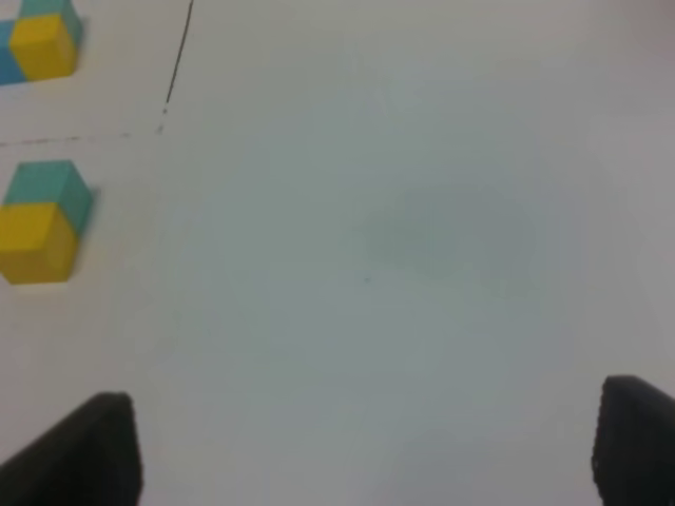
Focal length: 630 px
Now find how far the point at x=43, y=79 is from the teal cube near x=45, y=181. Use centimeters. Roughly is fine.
roughly 13 cm
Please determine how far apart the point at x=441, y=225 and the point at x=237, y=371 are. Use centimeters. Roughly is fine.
Straight line: 14 cm.
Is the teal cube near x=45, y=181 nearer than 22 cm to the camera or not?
no
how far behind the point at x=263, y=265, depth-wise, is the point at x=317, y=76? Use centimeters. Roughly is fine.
My estimate is 9 cm.
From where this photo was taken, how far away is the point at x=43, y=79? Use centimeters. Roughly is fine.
The depth is 46 cm.
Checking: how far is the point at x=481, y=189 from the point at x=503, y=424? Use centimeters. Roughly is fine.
Roughly 14 cm in a straight line.
